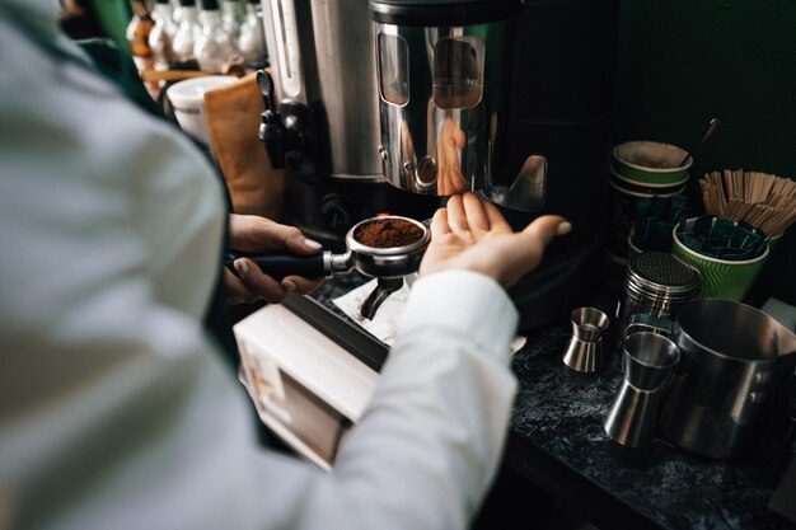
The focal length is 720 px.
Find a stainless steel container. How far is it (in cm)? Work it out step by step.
Position in the image: (655, 289)
Edge pixels: (616, 329), (686, 263)
Size in the image = sqrt((686 - 616)**2 + (329 - 263)**2) = 96 px
Actual size ~ 8.7 cm
Distance = focal length * actual size / size in the image = 720 * 8.7 / 96 = 65.2 cm
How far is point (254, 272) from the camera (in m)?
0.601
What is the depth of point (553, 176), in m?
0.651
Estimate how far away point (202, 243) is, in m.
0.387
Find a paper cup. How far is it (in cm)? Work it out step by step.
Position in the image: (721, 271)
Edge pixels: (672, 252), (753, 284)
Size in the image = sqrt((753 - 672)**2 + (284 - 252)**2) = 87 px
Actual size ~ 8.2 cm
Distance = focal length * actual size / size in the image = 720 * 8.2 / 87 = 67.9 cm
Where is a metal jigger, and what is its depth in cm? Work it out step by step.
Position in the image: (641, 388)
Edge pixels: (624, 444), (656, 333)
Size in the image = sqrt((656 - 624)**2 + (444 - 333)**2) = 116 px
Actual size ~ 9.5 cm
Distance = focal length * actual size / size in the image = 720 * 9.5 / 116 = 59.0 cm
